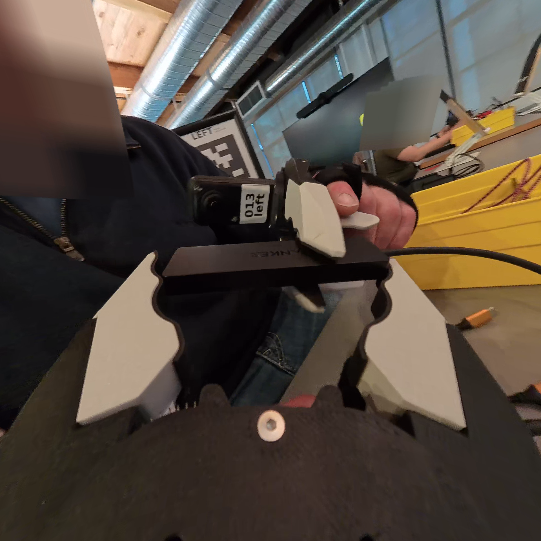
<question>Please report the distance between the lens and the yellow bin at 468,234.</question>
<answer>25.6 cm</answer>
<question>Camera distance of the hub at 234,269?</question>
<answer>10.7 cm</answer>
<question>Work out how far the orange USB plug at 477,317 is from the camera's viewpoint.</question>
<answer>23.0 cm</answer>
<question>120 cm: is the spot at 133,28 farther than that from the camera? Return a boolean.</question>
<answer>True</answer>
